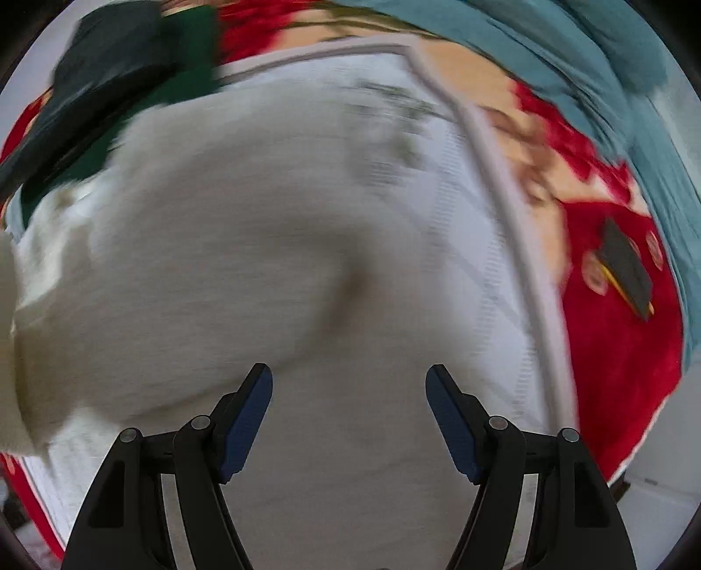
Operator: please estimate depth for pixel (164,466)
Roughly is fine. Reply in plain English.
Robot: Close to 6 centimeters.
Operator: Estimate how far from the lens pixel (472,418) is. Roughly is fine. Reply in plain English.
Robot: I'd say 7 centimeters.
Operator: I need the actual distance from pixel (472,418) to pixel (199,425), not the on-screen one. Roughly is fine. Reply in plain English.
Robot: Roughly 9 centimeters.
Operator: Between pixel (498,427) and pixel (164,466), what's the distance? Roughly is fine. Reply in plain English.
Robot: It comes to 10 centimeters.
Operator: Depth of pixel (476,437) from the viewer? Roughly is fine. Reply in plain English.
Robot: I'd estimate 7 centimeters.
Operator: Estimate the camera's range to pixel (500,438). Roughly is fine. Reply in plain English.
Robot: 6 centimeters, roughly.
